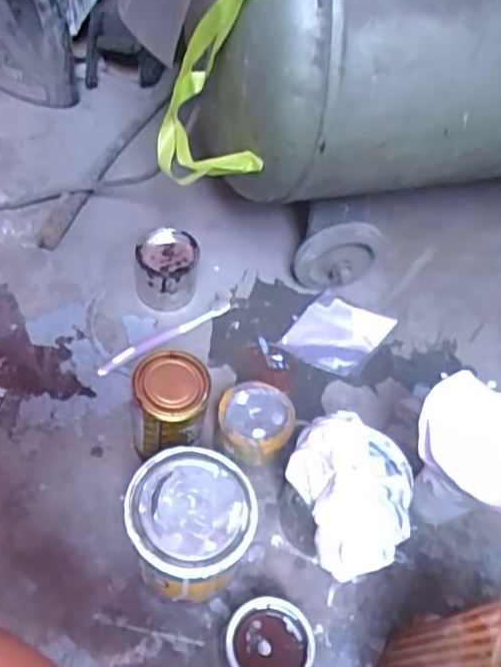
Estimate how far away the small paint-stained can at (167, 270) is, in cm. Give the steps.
Opposite edges: (167, 227), (167, 313)
True size parallel to the image plane ≈ 10.3 cm
Size in pixels = 313 - 227 = 86 px
Focal length ≈ 640 px
Distance = focal length × true size / size in pixels = 640 × 10.3 / 86 = 76.7 cm
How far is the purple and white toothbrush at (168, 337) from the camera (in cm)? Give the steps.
Opposite edges: (97, 371), (231, 304)
True size parallel to the image plane ≈ 17.7 cm
Size in pixels = √((231 - 97)² + (371 - 304)²) = 150 px
Distance = focal length × true size / size in pixels = 640 × 17.7 / 150 = 75.5 cm
